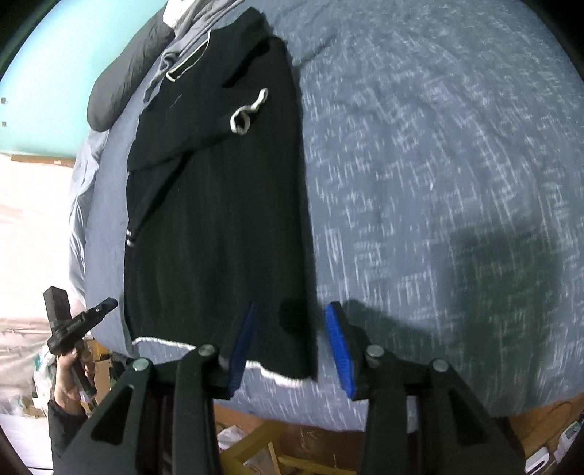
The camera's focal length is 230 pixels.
Find the sweater and give the pixel. If it isn't there, say "NOT_FOUND". Answer: (218, 219)
